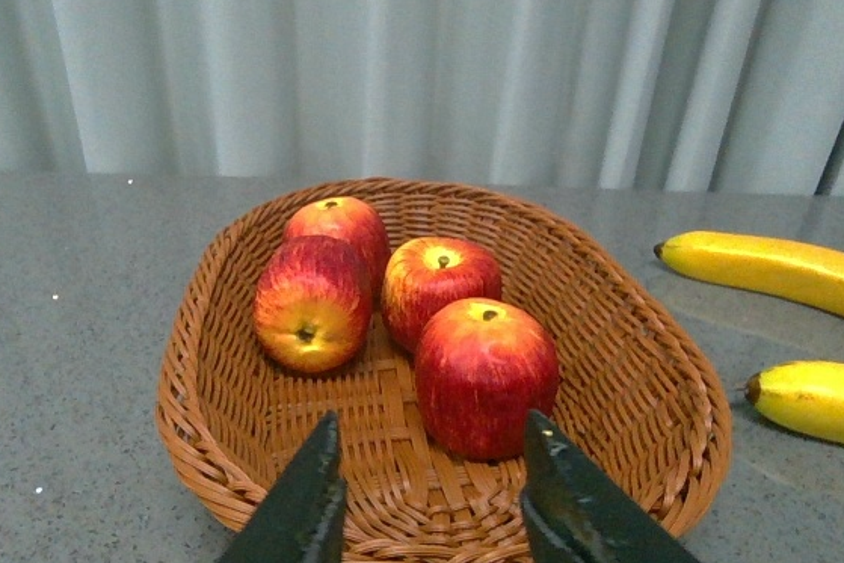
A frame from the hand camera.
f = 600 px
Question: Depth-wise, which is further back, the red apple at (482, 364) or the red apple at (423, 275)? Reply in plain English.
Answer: The red apple at (423, 275) is deeper.

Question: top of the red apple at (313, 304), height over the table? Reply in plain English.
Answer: Its top is 8.1 centimeters up.

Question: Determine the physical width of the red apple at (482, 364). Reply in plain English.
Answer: I'd put it at 6.4 centimeters.

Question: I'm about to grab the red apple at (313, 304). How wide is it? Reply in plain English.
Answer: The red apple at (313, 304): about 6.3 centimeters.

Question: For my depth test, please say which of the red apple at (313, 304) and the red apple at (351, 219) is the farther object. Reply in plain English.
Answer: My answer is the red apple at (351, 219).

